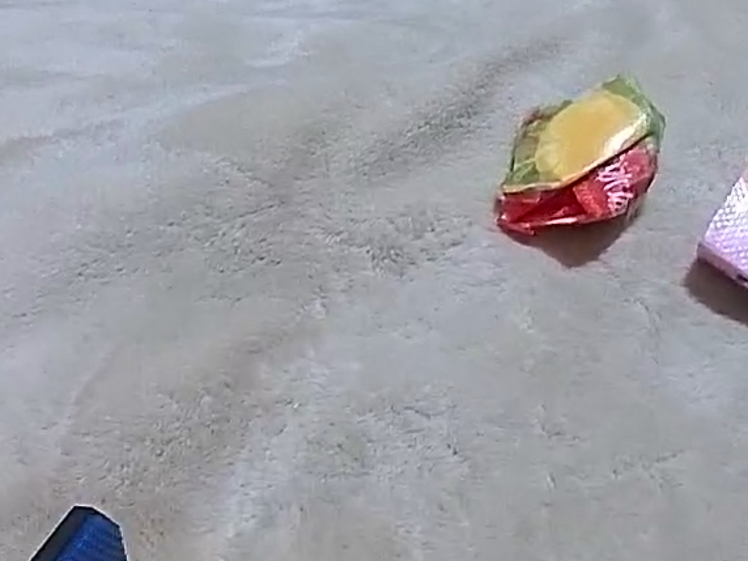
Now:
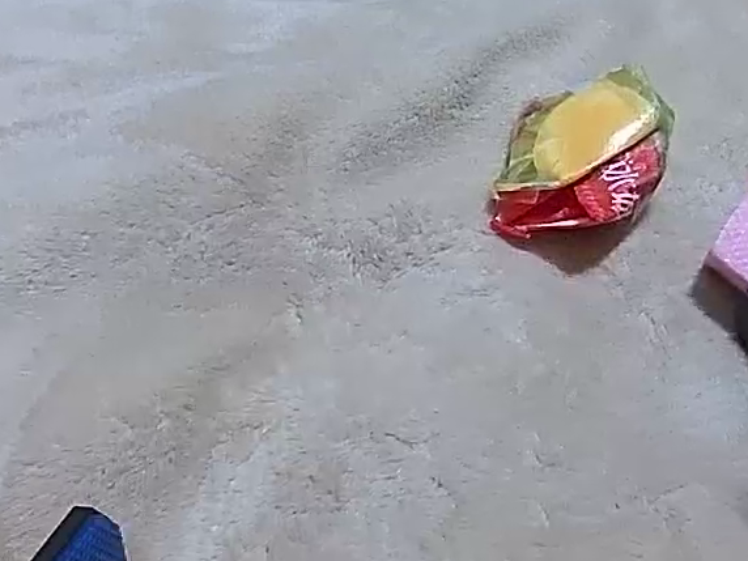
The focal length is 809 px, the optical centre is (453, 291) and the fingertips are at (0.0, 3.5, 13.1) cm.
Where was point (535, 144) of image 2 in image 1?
[538, 149]
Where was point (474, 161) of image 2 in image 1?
[481, 165]
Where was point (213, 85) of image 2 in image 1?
[240, 97]
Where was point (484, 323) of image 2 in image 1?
[493, 310]
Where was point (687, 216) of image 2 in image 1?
[678, 213]
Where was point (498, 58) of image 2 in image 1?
[503, 70]
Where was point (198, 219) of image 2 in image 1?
[231, 218]
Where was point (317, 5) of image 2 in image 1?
[332, 22]
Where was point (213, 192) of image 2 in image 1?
[245, 194]
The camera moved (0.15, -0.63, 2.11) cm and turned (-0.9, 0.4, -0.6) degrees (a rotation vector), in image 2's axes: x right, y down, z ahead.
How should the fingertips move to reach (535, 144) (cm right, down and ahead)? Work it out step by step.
In image 1: (538, 149)
Lens distortion: small
Without the rotation = (538, 149) rotated by (0.9, -0.4, 0.6) degrees = (534, 137)
Disparity in y = 137 − 144 = -7 px, too small to triangulate
Depth by eye ≈ 24.2 cm
Right of the camera = (x − centre x) × depth / focal length = (535 − 453) × 24.2 / 809 = 2.5 cm
Down from the camera = (y − centre y) × depth / focal length = (144 − 291) × 24.2 / 809 = -4.4 cm
Offset = (right, down, depth) − fingertips = (2.5, -4.4, 24.2) − (0.0, 3.5, 13.1) = (2.5, -7.9, 11.1) cm
Between the fingers? no
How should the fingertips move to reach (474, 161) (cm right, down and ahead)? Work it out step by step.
In image 1: (481, 165)
Lens distortion: small
Without the rotation = (481, 165) rotated by (0.9, -0.4, 0.6) degrees = (477, 152)
Disparity in y = 152 − 161 = -9 px, too small to triangulate
Depth by eye ≈ 25.2 cm
Right of the camera = (x − centre x) × depth / focal length = (474 − 453) × 25.2 / 809 = 0.7 cm
Down from the camera = (y − centre y) × depth / focal length = (161 − 291) × 25.2 / 809 = -4.0 cm
Offset = (right, down, depth) − fingertips = (0.7, -4.0, 25.2) − (0.0, 3.5, 13.1) = (0.7, -7.5, 12.1) cm
Between the fingers? no
